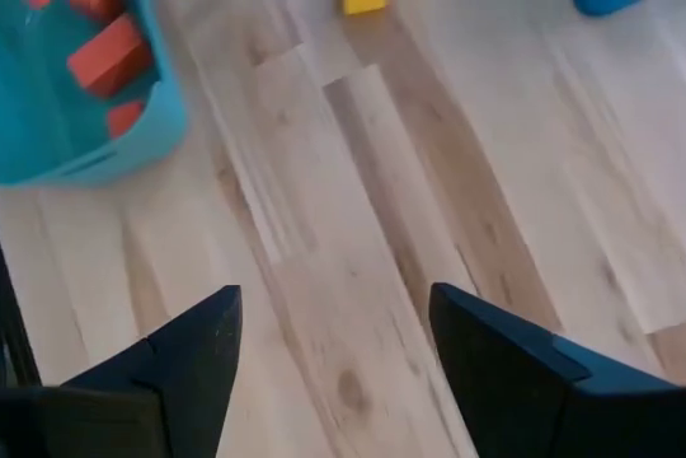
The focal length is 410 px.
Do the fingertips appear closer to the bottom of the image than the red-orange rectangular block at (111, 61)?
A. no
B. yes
B
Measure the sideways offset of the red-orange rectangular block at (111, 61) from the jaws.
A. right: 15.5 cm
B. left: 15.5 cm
B
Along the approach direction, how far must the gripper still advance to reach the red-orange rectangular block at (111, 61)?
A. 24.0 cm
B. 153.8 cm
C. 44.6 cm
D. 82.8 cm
A
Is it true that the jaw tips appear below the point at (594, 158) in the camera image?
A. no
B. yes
B
